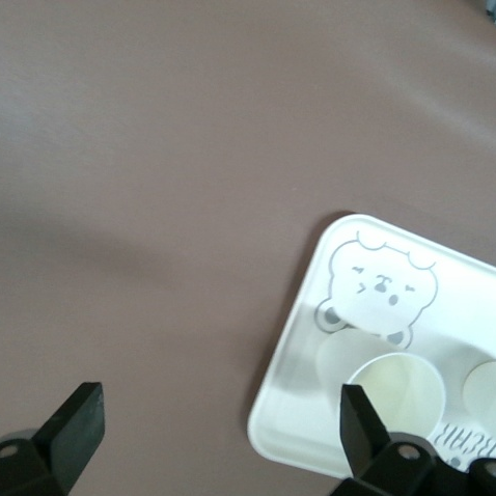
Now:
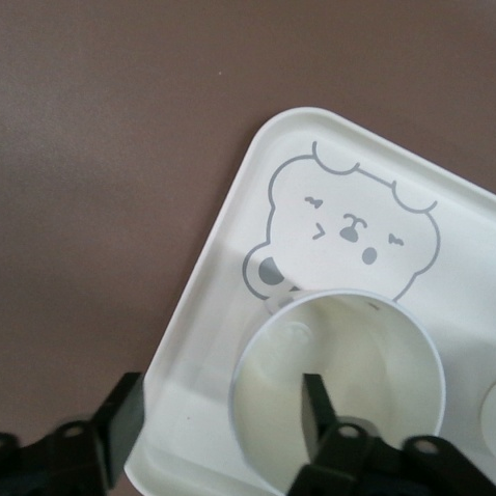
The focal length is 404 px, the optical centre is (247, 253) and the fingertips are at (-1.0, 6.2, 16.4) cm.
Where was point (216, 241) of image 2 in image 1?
[298, 301]
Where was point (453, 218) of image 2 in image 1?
[446, 271]
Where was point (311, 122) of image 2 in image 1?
[356, 221]
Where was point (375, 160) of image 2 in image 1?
[396, 239]
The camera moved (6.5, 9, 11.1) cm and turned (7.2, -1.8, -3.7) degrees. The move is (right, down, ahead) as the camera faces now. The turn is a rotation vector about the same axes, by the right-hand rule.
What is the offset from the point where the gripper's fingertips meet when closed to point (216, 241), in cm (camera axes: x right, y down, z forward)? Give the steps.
In image 1: (298, 301)
Lens distortion: small
With the camera's turn undone = (298, 301) rotated by (-7.2, 1.8, 3.7) degrees = (307, 358)
Shift in y = 358 − 241 = 117 px
Pixels from centre = 358 − 253 = 105 px
Depth = (focal length × move down − pixels from centre × move ahead) ÷ shift = (404 × 9 − 105 × 11.1) ÷ 117 = (3636 − 1165.5) ÷ 117 = 2470.5 ÷ 117 = 21.1 cm
Right of the camera = (x − centre x) × depth ÷ focal length = (216 − 247) × 21.1 ÷ 404 = -1.6 cm
Down from the camera = (y − centre y) × depth ÷ focal length = (241 − 253) × 21.1 ÷ 404 = -0.6 cm
Offset = (right, down, depth) − fingertips = (-1.6, -0.6, 21.1) − (-1.0, 6.2, 16.4) = (-0.6, -6.8, 4.7) cm
Between the fingers? no
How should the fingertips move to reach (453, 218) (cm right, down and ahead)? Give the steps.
In image 1: (446, 271)
Lens distortion: small
With the camera's turn undone = (446, 271) rotated by (-7.2, 1.8, 3.7) degrees = (462, 337)
Shift in y = 337 − 218 = 119 px
Pixels from centre = 337 − 253 = 84 px
Depth = (focal length × move down − pixels from centre × move ahead) ÷ shift = (404 × 9 − 84 × 11.1) ÷ 119 = (3636 − 932.4) ÷ 119 = 2703.6 ÷ 119 = 22.7 cm
Right of the camera ≈ 11.7 cm
Down from the camera ≈ -2.0 cm
Offset = (right, down, depth) − fingertips = (11.7, -2.0, 22.7) − (-1.0, 6.2, 16.4) = (12.7, -8.2, 6.3) cm
Between the fingers? no
